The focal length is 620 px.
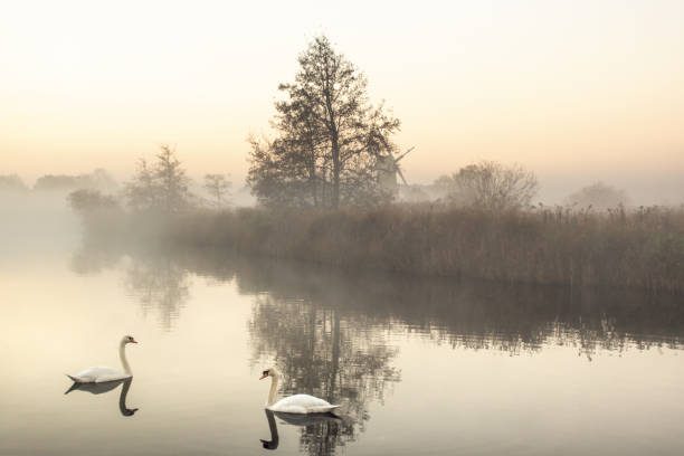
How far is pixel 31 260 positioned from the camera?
37.0 metres

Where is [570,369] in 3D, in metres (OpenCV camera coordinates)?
(4.59, 2.84, 12.37)

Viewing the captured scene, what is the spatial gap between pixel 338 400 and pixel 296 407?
3.55 feet

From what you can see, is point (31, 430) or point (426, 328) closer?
point (31, 430)

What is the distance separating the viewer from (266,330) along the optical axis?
15.9 m

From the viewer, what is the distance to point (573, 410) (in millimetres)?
9773

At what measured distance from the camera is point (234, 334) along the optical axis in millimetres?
15375

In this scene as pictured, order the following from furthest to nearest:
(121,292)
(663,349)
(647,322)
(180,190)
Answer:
(180,190) → (121,292) → (647,322) → (663,349)

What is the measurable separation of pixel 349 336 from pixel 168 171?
5807cm

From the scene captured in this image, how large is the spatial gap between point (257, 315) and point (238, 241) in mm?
25484

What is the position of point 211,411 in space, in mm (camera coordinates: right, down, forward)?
(-1972, 2784, 9320)

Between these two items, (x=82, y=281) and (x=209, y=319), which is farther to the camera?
(x=82, y=281)

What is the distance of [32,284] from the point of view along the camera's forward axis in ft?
82.9

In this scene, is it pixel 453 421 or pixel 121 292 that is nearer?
pixel 453 421

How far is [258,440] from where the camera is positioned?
8141mm

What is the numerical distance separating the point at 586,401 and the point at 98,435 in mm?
7601

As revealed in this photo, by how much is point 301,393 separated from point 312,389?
2.72 feet

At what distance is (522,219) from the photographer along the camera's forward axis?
82.4ft

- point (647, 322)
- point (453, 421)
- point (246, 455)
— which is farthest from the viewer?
point (647, 322)

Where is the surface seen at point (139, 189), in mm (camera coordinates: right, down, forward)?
(-23233, -4416, 70500)

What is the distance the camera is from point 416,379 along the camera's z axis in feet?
37.3

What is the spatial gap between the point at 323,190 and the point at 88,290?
1777cm

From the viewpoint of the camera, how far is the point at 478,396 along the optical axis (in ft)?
34.3
